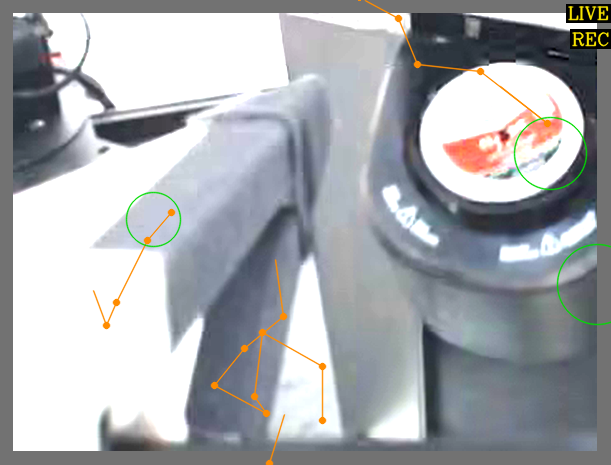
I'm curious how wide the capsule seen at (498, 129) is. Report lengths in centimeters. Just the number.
4.7
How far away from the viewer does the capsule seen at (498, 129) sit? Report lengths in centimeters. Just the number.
30.4
